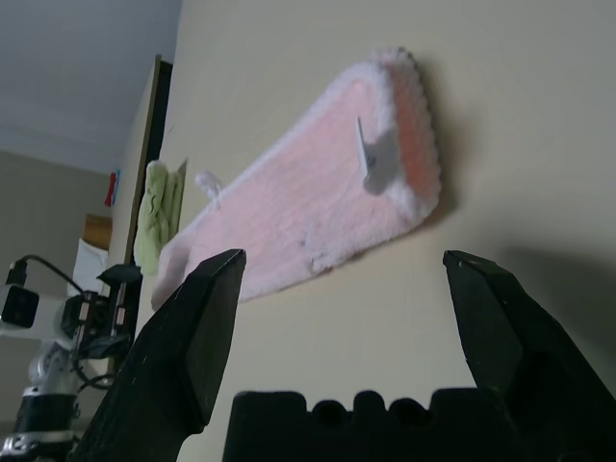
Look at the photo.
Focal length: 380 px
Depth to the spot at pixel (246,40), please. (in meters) 0.488 m
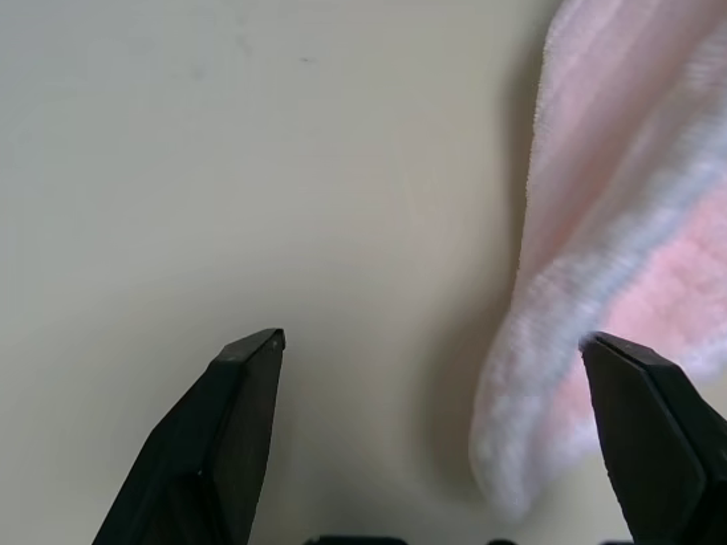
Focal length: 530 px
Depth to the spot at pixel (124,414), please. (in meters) 0.155 m
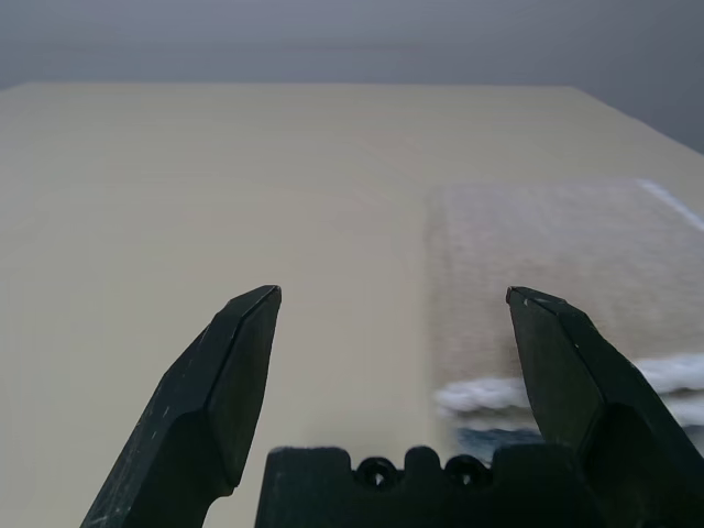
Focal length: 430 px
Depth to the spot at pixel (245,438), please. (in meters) 0.094 m
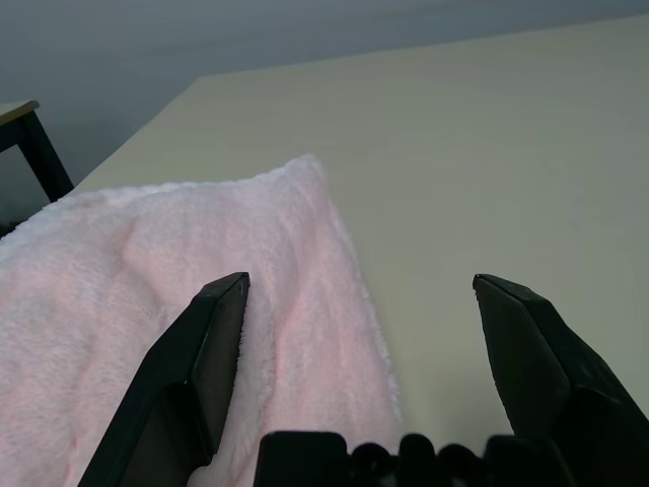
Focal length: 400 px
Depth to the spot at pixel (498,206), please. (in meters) 0.307 m
